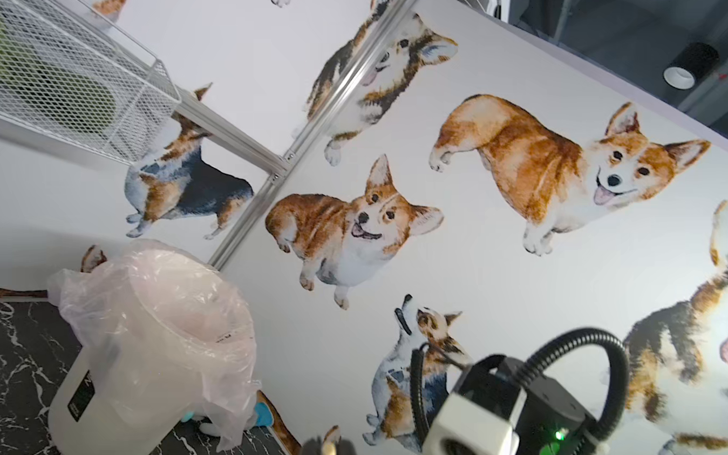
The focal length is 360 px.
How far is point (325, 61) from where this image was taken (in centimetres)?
81.0

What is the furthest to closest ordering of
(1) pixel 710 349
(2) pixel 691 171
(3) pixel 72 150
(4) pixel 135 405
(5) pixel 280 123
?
(5) pixel 280 123 → (2) pixel 691 171 → (1) pixel 710 349 → (3) pixel 72 150 → (4) pixel 135 405

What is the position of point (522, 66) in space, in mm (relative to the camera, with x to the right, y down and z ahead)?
(314, -300, 792)

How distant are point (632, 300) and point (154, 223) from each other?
2.964 feet

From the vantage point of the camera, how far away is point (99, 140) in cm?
41.2

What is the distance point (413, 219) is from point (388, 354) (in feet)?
0.910

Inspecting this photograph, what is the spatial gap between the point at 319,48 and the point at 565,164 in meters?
0.531

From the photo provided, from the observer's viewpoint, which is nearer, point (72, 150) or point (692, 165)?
point (72, 150)

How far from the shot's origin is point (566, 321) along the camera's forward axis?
0.679 m

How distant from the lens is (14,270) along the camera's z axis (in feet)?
1.790

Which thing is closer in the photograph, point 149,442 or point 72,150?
point 149,442

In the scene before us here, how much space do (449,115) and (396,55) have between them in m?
0.195

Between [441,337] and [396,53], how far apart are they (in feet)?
1.994

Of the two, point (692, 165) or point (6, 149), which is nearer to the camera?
point (6, 149)

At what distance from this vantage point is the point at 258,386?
0.434 meters

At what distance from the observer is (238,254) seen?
0.931 m

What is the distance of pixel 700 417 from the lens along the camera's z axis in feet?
1.960

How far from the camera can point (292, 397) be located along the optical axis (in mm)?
816

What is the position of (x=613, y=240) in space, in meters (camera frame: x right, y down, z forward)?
(0.434, 0.025, 0.683)

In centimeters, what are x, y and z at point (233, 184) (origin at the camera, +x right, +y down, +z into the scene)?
(-30.7, -9.1, 82.7)

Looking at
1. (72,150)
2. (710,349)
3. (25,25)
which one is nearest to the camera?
(25,25)

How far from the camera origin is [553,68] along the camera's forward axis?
77.3cm

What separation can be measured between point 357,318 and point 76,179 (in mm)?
580
